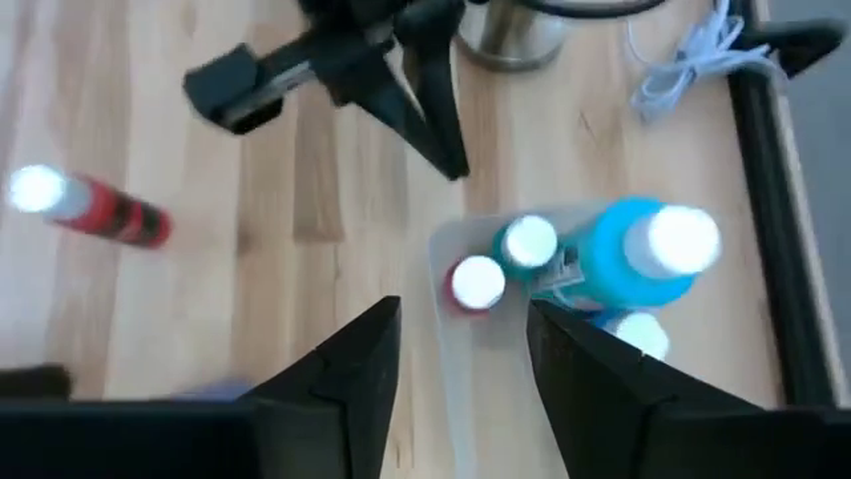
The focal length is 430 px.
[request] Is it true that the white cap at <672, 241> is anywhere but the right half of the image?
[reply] no
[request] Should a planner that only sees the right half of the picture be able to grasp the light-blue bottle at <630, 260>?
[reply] yes
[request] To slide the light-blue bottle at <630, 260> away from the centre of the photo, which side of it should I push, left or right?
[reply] left
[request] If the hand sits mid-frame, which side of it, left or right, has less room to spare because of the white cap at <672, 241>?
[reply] right
